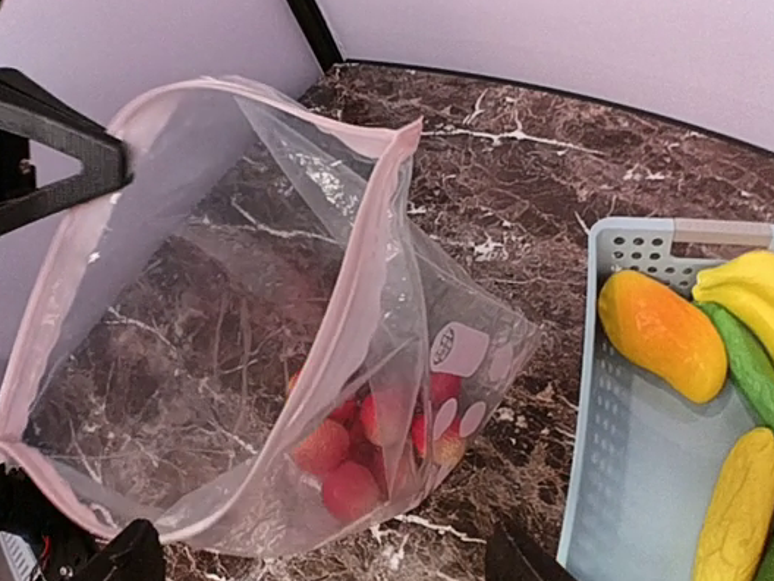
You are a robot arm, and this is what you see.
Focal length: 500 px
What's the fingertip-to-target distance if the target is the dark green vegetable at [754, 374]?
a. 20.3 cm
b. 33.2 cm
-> b. 33.2 cm
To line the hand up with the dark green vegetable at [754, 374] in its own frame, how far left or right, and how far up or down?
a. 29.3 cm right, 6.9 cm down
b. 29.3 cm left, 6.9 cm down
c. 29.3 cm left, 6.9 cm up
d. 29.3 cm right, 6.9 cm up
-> a. 29.3 cm right, 6.9 cm down
